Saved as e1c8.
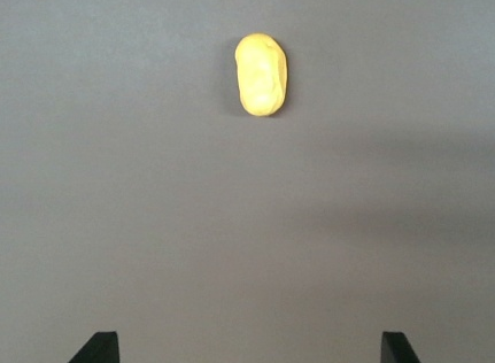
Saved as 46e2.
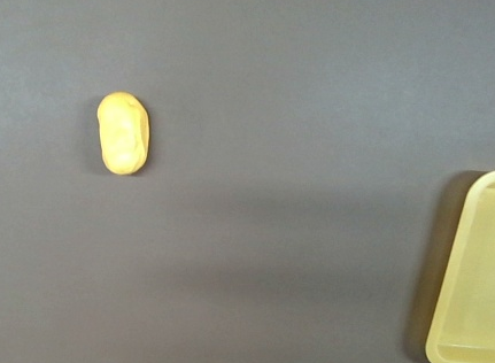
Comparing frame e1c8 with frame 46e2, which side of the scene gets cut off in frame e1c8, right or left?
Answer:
Right.
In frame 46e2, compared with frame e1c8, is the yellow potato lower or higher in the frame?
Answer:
Lower.
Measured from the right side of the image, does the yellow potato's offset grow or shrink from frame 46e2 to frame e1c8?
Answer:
Shrink.
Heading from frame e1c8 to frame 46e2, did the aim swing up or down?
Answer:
Up.
